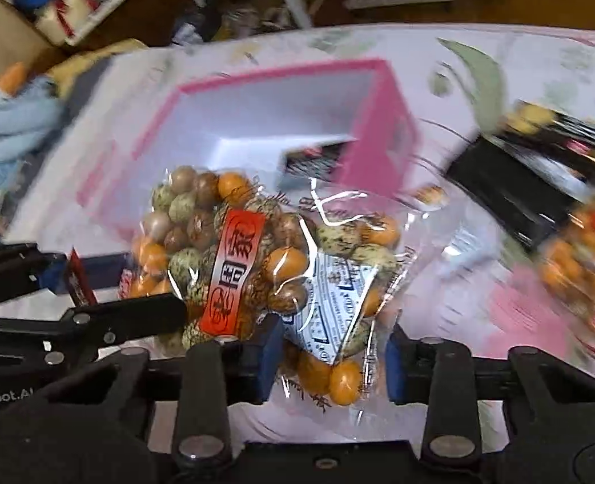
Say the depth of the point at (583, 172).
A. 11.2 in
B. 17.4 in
A
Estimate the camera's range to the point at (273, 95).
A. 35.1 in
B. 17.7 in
B
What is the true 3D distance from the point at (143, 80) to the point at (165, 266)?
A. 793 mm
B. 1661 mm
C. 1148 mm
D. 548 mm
A
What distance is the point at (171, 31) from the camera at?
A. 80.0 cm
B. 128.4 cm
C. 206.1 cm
B
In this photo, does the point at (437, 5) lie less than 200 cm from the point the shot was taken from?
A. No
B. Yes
B
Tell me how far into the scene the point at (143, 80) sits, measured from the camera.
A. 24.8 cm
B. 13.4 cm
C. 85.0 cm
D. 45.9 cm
C
